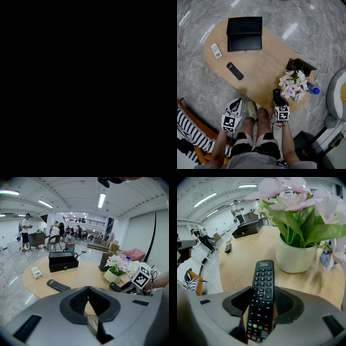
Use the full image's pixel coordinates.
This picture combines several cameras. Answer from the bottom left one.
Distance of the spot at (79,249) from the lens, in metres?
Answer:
2.764
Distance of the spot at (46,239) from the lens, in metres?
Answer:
1.690
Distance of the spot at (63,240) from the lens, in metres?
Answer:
4.030
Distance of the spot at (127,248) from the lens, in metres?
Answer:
2.090
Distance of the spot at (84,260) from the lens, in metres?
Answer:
1.655
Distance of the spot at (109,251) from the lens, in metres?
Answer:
2.504
